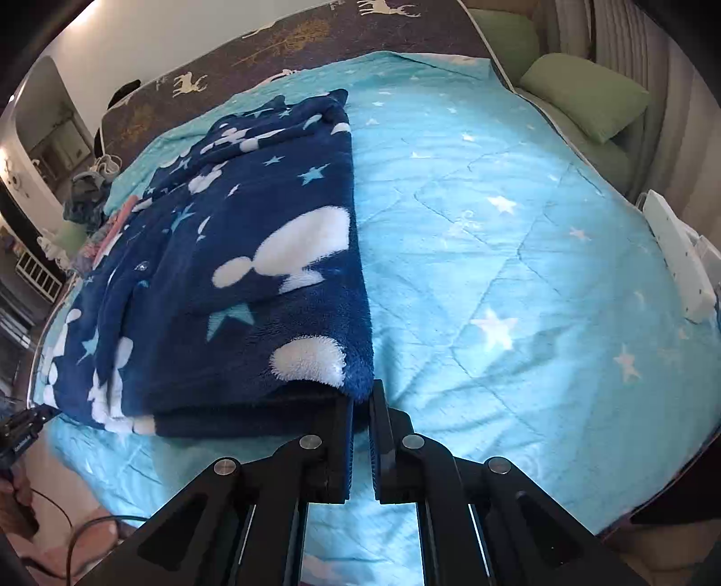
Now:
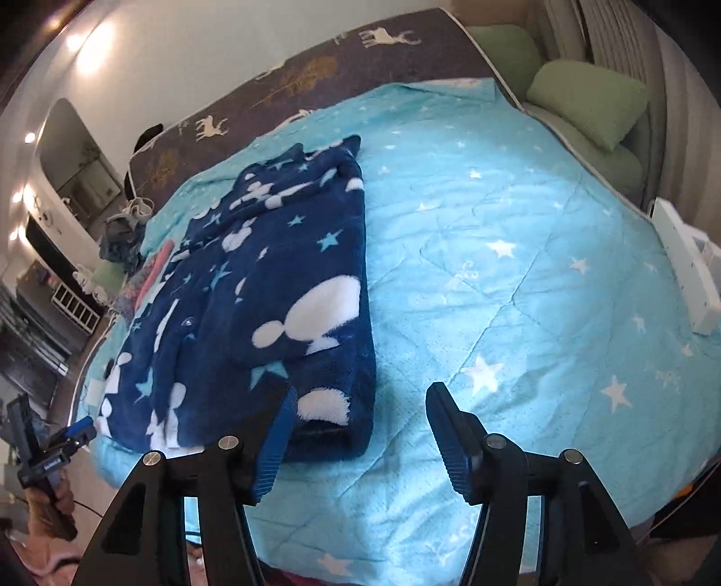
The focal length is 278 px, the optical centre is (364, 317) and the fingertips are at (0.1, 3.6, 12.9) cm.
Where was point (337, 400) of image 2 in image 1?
[327, 352]
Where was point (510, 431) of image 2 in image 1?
[530, 395]
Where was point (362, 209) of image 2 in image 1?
[350, 151]
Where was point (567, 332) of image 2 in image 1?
[576, 295]
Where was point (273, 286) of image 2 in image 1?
[243, 222]
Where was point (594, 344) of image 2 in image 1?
[602, 311]
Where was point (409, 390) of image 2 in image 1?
[412, 342]
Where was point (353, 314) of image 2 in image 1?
[342, 246]
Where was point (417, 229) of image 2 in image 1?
[411, 175]
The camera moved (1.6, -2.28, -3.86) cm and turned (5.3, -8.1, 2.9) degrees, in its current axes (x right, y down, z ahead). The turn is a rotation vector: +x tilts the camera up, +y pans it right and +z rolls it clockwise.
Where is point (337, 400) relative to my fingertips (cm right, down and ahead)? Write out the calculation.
In image 1: (327, 352)
Lens distortion: small
Without the rotation = (327, 352) rotated by (-5.3, 8.1, -2.9) degrees = (369, 379)
Disparity in x = 369 - 337 = 32 px
Pixels from centre = 369 - 364 = 5 px
Depth = (focal length · move right - pixels from centre · move ahead) / disparity = (278 · 1.6 - 5 · (-3.86)) / 32 = (444.8 - (-19.3)) / 32 = 464.1 / 32 = 14.5 cm
Right of the camera ≈ -1.4 cm
Down from the camera ≈ 4.5 cm
Offset = (right, down, depth) - fingertips = (-1.4, 4.5, 14.5) - (0.1, 3.6, 12.9) = (-1.5, 0.9, 1.6) cm
Is that point where the fingertips would close? maybe
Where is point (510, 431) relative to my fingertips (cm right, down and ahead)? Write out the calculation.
In image 1: (530, 395)
Lens distortion: large, but it mostly cancels out here
Without the rotation = (530, 395) rotated by (-5.3, 8.1, -2.9) degrees = (601, 423)
Disparity in x = 601 - 510 = 91 px
Pixels from centre = 601 - 364 = 237 px
Depth = (focal length · move right - pixels from centre · move ahead) / disparity = (278 · 1.6 - 237 · (-3.86)) / 91 = (444.8 - (-914.82)) / 91 = 1359.62 / 91 = 14.9 cm
Right of the camera ≈ 9.3 cm
Down from the camera ≈ 7.2 cm
Offset = (right, down, depth) - fingertips = (9.3, 7.2, 14.9) - (0.1, 3.6, 12.9) = (9.2, 3.6, 2.0) cm
Is that point where the fingertips would close? no
